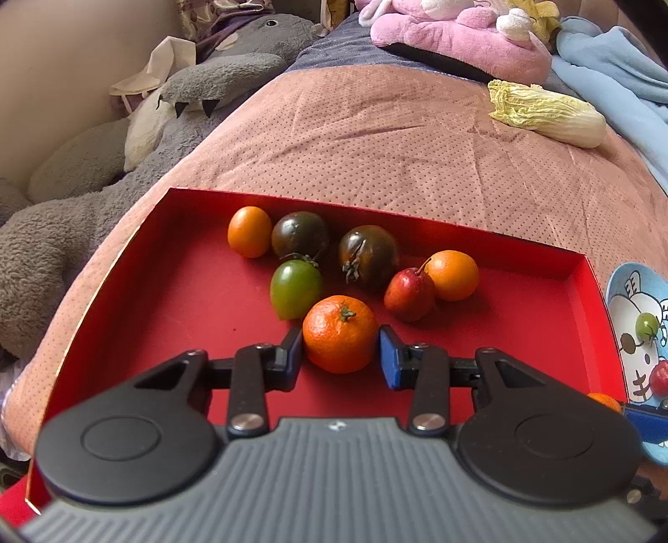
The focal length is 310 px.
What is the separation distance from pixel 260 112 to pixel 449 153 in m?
0.22

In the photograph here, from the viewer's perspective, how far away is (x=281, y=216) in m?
0.21

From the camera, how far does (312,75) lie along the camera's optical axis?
0.41 m

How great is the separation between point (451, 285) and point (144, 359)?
19.1cm

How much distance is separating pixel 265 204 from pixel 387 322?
0.367ft

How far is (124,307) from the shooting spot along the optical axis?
0.539 feet

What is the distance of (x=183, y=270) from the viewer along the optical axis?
0.20 m

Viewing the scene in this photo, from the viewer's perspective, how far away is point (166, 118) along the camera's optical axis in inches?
24.66

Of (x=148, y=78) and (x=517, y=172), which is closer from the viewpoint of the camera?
(x=517, y=172)

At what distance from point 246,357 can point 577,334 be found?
0.759 ft

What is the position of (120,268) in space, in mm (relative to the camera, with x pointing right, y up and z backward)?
(-137, -7, -161)

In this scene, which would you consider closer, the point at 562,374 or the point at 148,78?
the point at 562,374

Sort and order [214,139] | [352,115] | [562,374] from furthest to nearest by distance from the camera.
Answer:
1. [352,115]
2. [214,139]
3. [562,374]

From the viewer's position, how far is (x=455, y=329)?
7.20 inches

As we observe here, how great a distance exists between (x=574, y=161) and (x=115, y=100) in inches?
51.90

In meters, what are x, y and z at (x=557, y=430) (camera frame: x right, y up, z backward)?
(0.049, -0.039, -0.048)

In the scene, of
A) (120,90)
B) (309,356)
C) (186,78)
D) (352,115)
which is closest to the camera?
(309,356)

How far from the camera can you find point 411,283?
0.17 metres

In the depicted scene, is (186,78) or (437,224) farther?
(186,78)

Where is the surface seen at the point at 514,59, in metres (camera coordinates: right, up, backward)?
(0.295, 0.332, -0.380)

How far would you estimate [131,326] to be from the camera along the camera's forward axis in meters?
0.16

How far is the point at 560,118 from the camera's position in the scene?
33.4 centimetres

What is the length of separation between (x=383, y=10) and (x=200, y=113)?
47.5cm
